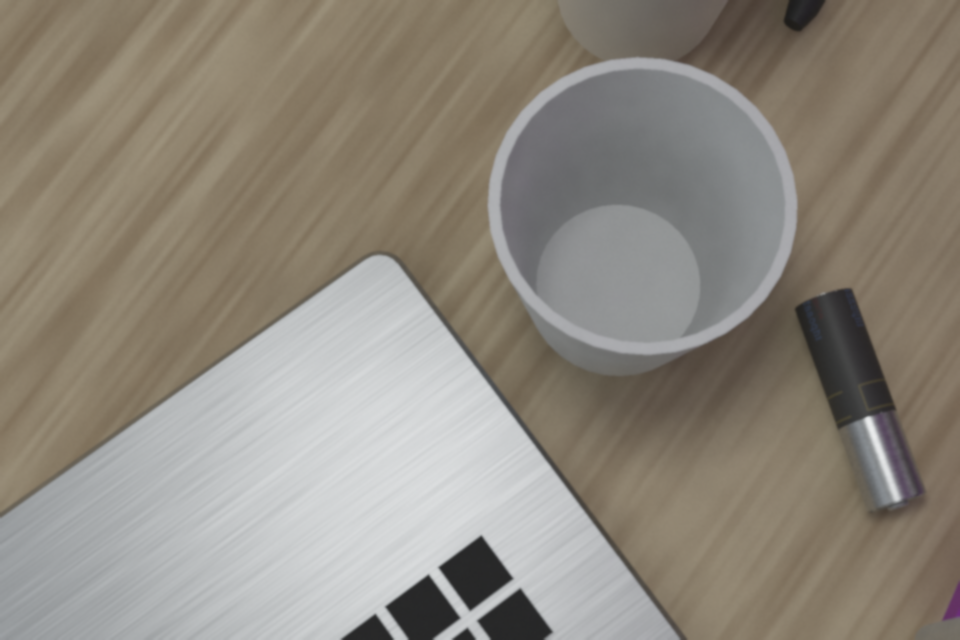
Quick sanity check: the point at (134, 533) more than 100 centimeters out from the camera? True or false?

false

Depth reading at the cup @ (640, 212) (centimeters)? Just the number.

55.8

Give the 3D distance separating the battery @ (860, 400) and the point at (134, 533). Use centimeters. Just the number.

21.6

